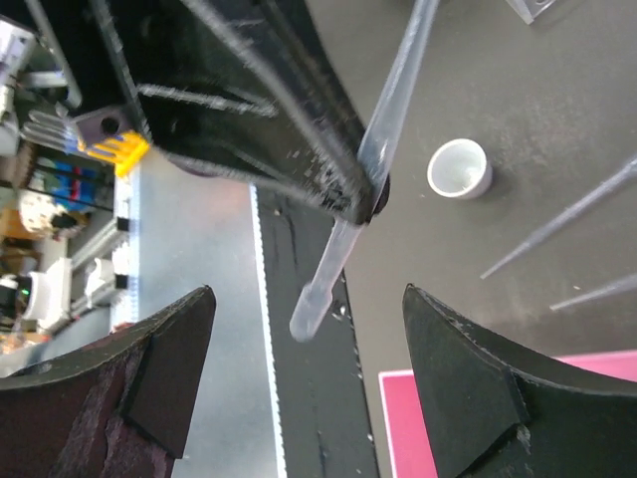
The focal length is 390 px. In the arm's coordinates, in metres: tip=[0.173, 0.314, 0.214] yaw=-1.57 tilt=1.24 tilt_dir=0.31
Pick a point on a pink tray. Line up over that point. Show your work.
Pink tray: at (410, 452)
Spot straight below the gripper: (487, 317)
Error right in the picture ≈ -0.044 m
Error up in the picture ≈ -0.092 m
Picture right, in the arm's axes = (cos(yaw), sin(yaw)) = (cos(-1.57), sin(-1.57)) = (0.001, -1.000)
Picture up, in the arm's axes = (-sin(yaw), cos(yaw)) = (1.000, 0.001)
Move = error right × picture right + error up × picture up = -0.044 × (0.001, -1.000) + (-0.092) × (1.000, 0.001) = (-0.092, 0.044) m
Target = tip + move = (0.173, 0.314) + (-0.092, 0.044) = (0.081, 0.358) m
Length of the move = √((-0.092)² + 0.044²) = 0.102 m
Lined up already (within 0.02 m)? 0.102 ≥ 0.02, so no
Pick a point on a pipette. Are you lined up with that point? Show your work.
Pipette: at (381, 136)
Spot straight below the gripper: (487, 317)
Error right in the picture ≈ 0.058 m (measured parallel to the ground, though from here the point appears left of the landing spot)
Error up in the picture ≈ 0.030 m
Picture right, in the arm's axes = (cos(yaw), sin(yaw)) = (cos(-1.57), sin(-1.57)) = (0.001, -1.000)
Picture up, in the arm's axes = (-sin(yaw), cos(yaw)) = (1.000, 0.001)
Move = error right × picture right + error up × picture up = 0.058 × (0.001, -1.000) + 0.030 × (1.000, 0.001) = (0.030, -0.058) m
Target = tip + move = (0.173, 0.314) + (0.030, -0.058) = (0.203, 0.256) m
Length of the move = √(0.030² + (-0.058)²) = 0.065 m
Lined up (within 0.02 m)? 0.065 ≥ 0.02, so no
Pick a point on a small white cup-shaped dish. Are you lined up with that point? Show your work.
Small white cup-shaped dish: at (459, 171)
Spot straight below the gripper: (487, 317)
Error right in the picture ≈ -0.004 m
Error up in the picture ≈ 0.115 m
Picture right, in the arm's axes = (cos(yaw), sin(yaw)) = (cos(-1.57), sin(-1.57)) = (0.001, -1.000)
Picture up, in the arm's axes = (-sin(yaw), cos(yaw)) = (1.000, 0.001)
Move = error right × picture right + error up × picture up = -0.004 × (0.001, -1.000) + 0.115 × (1.000, 0.001) = (0.115, 0.004) m
Target = tip + move = (0.173, 0.314) + (0.115, 0.004) = (0.288, 0.318) m
Length of the move = √(0.115² + 0.004²) = 0.115 m
Lined up (within 0.02 m)? 0.115 ≥ 0.02, so no
